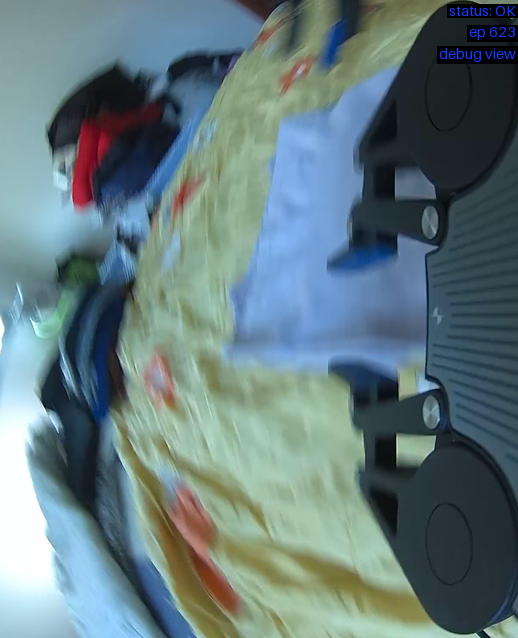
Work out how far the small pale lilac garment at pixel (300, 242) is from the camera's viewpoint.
0.306m

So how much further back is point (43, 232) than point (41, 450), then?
1.389m

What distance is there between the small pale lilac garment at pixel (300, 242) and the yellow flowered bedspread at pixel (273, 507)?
0.242m

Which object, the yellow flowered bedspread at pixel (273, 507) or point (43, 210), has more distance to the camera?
point (43, 210)

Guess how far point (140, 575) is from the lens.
0.425m

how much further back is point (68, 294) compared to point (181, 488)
1.485m

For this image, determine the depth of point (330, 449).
0.218m

